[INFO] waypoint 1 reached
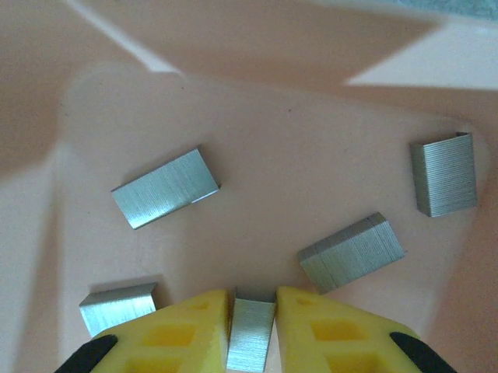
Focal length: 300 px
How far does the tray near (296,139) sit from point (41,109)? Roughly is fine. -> About 7 cm.
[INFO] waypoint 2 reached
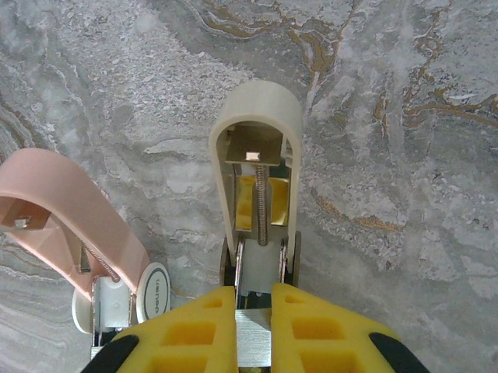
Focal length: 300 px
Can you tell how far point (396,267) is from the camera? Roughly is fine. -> Point (396,267) sits about 12 cm away.
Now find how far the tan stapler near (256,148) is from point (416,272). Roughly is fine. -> That's roughly 9 cm.
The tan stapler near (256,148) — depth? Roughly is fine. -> Maybe 8 cm.
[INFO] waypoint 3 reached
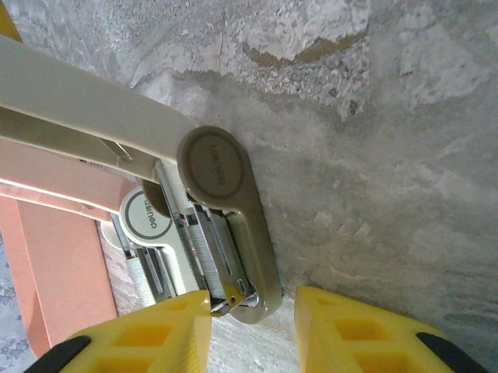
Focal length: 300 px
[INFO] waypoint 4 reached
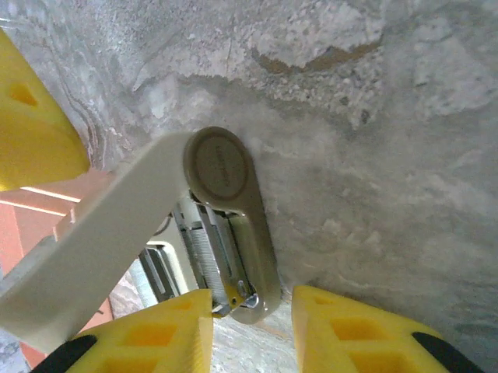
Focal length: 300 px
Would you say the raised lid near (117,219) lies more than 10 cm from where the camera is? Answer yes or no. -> No
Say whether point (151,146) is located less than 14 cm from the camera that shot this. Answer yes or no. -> Yes
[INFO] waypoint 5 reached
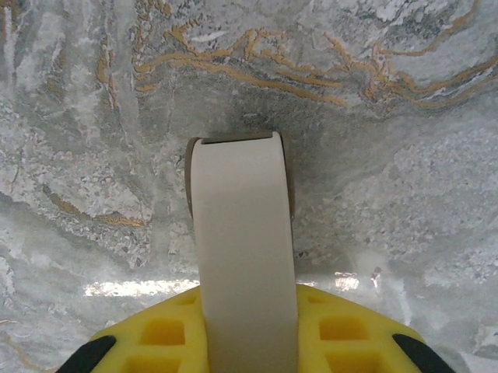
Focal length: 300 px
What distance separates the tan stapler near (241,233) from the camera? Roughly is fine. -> 7 cm or so.
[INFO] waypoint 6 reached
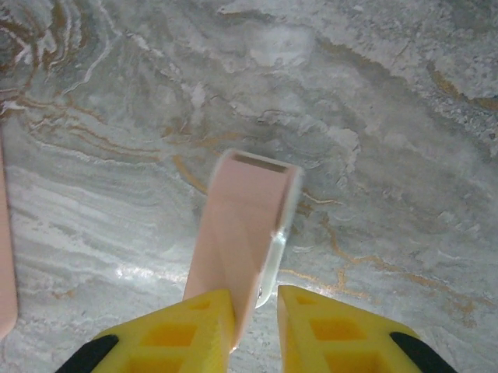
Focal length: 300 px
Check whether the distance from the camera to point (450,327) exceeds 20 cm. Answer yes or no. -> No
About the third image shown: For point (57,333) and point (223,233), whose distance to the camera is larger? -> It's point (57,333).
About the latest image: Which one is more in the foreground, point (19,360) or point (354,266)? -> The nearer one is point (354,266).
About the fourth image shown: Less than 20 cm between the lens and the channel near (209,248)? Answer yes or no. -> Yes
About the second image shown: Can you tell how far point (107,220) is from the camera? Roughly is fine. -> It's about 9 cm away.
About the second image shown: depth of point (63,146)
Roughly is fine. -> 15 cm.
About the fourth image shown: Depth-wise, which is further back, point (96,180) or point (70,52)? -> The farther one is point (70,52).
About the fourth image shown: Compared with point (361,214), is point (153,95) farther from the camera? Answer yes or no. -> Yes
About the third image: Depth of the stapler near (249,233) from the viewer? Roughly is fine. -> 9 cm or so.
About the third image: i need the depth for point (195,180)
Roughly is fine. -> About 8 cm from the camera.
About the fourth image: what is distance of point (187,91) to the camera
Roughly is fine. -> Point (187,91) sits about 12 cm away.
